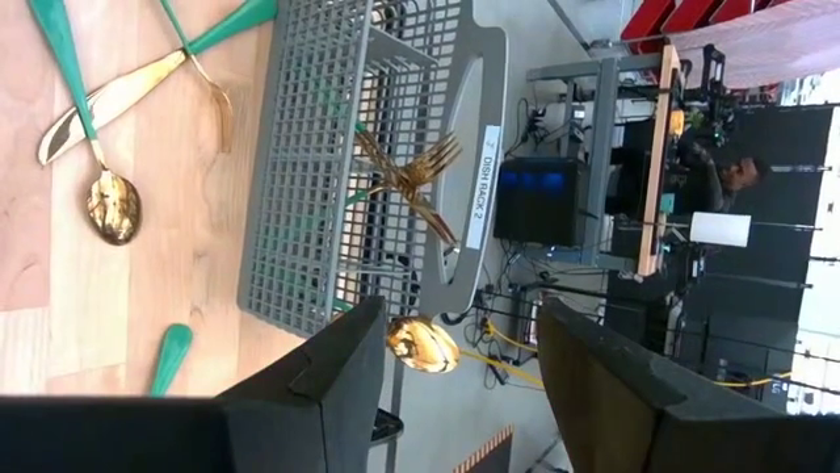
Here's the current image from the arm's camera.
For alignment with the forks at (410, 174), would you move the gripper left or right?
left

How far must the jaws travel forward to reach the level of the forks at (410, 174) in mm? Roughly is fine. Just the number.
280

